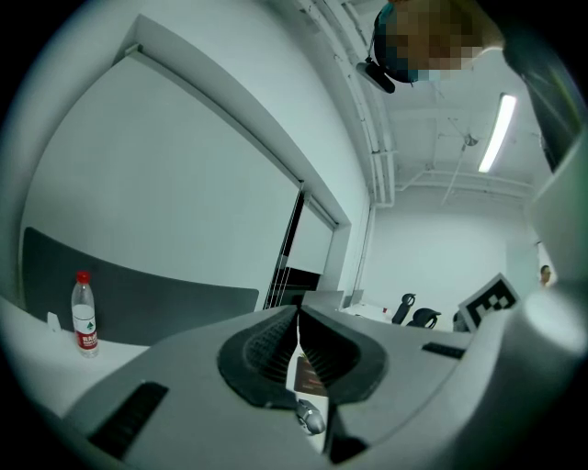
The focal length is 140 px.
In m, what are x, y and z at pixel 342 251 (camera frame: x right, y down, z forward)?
(0.544, 0.200, 1.519)

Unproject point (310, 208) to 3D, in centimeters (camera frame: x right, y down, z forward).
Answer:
(14.0, -22.8, 121.3)

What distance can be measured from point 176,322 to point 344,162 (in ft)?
5.447

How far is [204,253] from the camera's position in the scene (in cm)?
53.0

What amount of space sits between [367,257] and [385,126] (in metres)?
2.071

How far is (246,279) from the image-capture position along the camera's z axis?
71.2 cm

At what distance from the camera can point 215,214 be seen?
55.5cm

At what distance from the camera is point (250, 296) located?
50.7 cm

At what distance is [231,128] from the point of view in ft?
1.772

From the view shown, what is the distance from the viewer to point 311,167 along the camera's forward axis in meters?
0.840

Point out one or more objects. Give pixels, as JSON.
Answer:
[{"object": "mouse", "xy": [310, 419]}]

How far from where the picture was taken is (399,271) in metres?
2.086

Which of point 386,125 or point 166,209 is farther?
point 386,125

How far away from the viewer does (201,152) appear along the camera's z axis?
0.465 metres

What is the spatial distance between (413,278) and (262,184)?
2768mm

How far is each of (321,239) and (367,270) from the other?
155.0 cm

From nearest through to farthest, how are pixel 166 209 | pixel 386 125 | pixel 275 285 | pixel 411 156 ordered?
pixel 166 209, pixel 275 285, pixel 386 125, pixel 411 156

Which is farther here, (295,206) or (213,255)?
(295,206)
